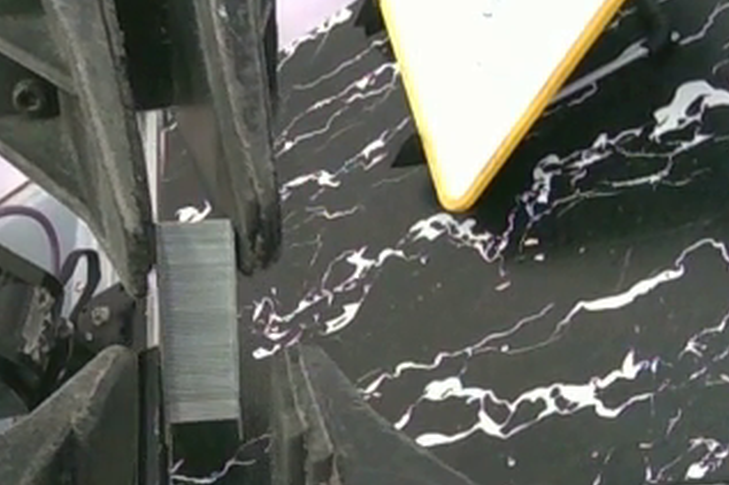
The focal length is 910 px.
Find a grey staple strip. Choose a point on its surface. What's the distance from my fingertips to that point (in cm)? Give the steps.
Where the fingertips would meet: pixel (205, 361), depth ≈ 14.9 cm
Grey staple strip: pixel (198, 260), depth ≈ 14.6 cm
Forward = object depth − fingertip depth = 14.6 − 14.9 = -0.3 cm
Right of the fingertips ≈ -0.1 cm
Down from the fingertips ≈ -1.6 cm
Total distance = √(forward² + right² + down²) = √((-0.3)² + (-0.1)² + (-1.6)²) = 1.6 cm
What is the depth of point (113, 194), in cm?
13.7
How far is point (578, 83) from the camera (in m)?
0.52
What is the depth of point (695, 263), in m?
0.42
